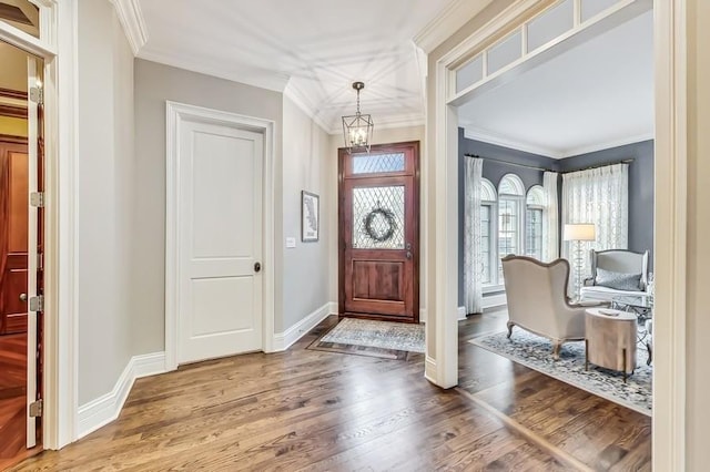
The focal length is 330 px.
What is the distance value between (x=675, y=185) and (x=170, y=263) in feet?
10.9

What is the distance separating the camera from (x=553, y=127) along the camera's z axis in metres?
5.02

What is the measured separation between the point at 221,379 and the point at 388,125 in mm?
3698

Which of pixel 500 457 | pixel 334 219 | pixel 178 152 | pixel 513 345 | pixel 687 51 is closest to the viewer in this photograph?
pixel 687 51

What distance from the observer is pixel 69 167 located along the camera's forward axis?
1876mm

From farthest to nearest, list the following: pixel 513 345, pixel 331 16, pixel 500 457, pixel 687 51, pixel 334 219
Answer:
pixel 334 219
pixel 513 345
pixel 331 16
pixel 500 457
pixel 687 51

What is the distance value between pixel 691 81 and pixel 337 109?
359cm

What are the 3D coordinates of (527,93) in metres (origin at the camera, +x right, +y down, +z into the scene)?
(2.02, -1.67, 3.81)

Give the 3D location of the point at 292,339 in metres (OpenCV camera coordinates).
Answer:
(-0.70, 1.16, 3.63)

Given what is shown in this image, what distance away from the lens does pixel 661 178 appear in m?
1.23

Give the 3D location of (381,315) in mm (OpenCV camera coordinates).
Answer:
(372, 1132, 4641)

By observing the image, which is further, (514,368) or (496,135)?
(496,135)

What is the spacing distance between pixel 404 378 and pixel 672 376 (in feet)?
6.07

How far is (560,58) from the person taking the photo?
3045 millimetres

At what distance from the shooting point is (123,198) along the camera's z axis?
2.42 m

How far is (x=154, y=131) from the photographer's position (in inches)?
111

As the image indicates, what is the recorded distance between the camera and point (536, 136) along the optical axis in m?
5.47

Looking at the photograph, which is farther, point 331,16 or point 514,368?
point 514,368

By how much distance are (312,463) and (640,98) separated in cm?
515

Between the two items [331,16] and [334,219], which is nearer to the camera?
[331,16]

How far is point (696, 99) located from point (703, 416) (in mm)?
1124

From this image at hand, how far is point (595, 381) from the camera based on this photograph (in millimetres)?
2711

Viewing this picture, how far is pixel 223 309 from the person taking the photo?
319cm
